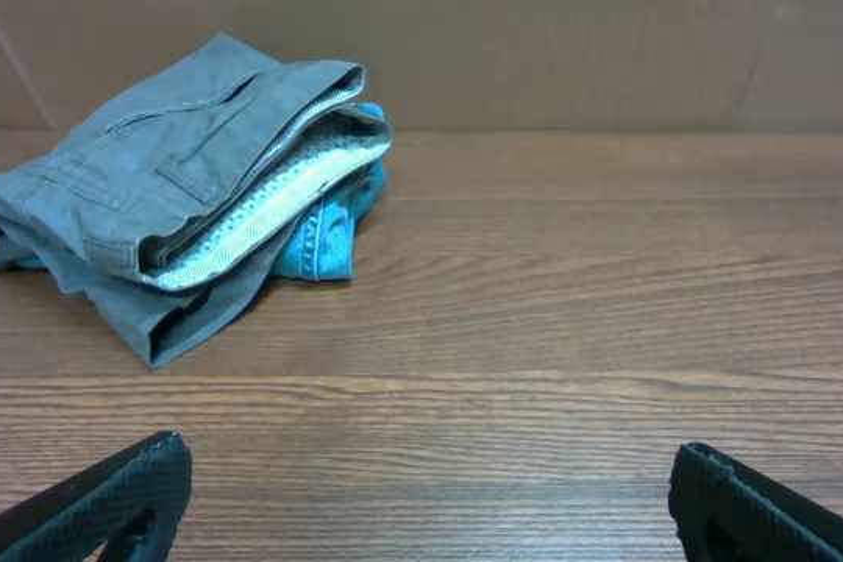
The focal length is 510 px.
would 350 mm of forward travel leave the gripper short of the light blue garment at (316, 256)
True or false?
False.
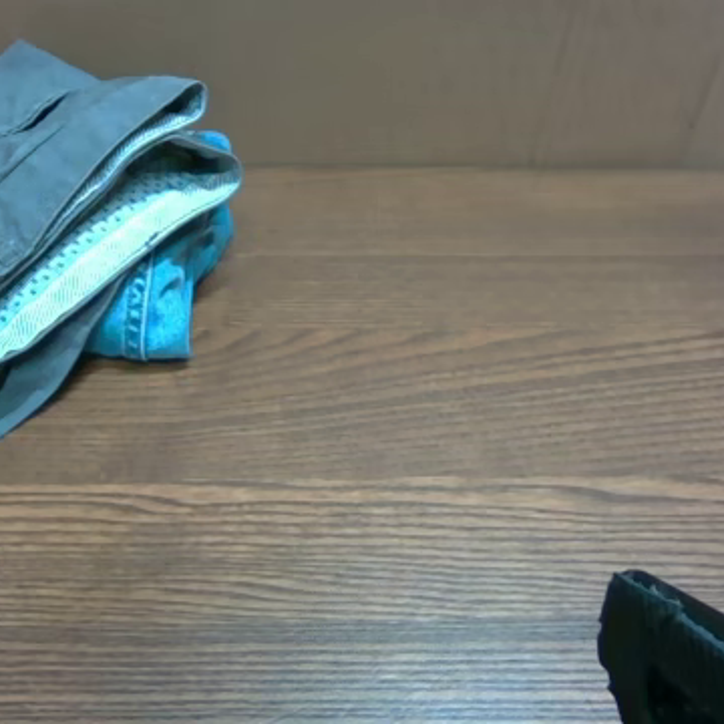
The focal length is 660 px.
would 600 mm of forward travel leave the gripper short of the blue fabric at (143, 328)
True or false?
False.
